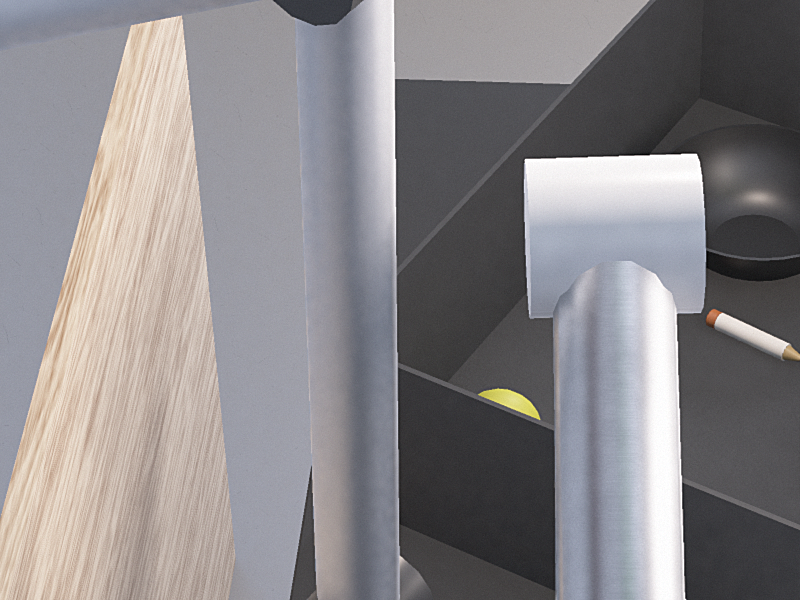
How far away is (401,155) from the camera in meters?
2.71

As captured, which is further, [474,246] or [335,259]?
[474,246]

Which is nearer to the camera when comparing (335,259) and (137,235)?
(335,259)

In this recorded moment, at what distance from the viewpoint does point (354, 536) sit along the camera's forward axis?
2.01 metres

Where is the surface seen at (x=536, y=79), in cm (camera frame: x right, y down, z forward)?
(17.6, -28.4, 389.2)

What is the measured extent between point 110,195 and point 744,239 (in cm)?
55.1

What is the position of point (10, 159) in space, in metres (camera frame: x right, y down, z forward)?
(-0.491, -0.177, 3.803)

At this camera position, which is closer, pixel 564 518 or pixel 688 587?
pixel 564 518

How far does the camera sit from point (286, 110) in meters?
3.86

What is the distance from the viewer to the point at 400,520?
2365 mm

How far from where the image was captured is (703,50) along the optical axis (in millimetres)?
2722

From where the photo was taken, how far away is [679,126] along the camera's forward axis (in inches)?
107.41

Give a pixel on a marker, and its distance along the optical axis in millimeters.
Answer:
(751, 336), 2495 millimeters

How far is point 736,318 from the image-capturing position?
253.2 centimetres

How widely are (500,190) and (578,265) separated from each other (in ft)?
1.98

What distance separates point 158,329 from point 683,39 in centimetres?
53.8

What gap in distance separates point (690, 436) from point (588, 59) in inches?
61.07

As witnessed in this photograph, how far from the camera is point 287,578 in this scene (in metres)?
3.25
